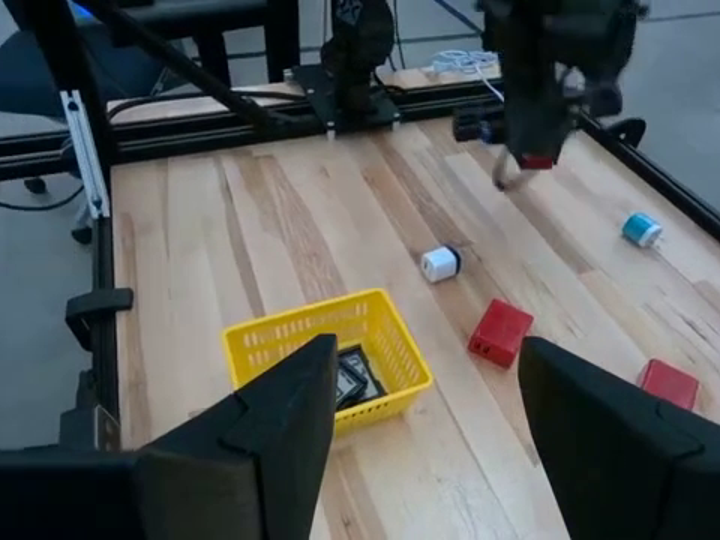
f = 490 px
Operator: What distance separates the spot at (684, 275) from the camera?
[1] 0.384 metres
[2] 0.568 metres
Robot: 2
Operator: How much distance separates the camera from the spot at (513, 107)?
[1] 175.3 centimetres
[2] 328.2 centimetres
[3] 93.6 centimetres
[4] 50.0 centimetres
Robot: 4
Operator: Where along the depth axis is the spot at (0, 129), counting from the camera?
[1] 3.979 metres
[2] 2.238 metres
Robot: 2
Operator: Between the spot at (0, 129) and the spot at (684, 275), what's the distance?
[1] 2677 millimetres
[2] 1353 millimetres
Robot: 1
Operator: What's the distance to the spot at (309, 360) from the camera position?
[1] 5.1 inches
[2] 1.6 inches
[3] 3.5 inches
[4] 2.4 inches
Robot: 3
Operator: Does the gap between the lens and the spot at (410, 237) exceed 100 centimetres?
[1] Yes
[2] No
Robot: 2
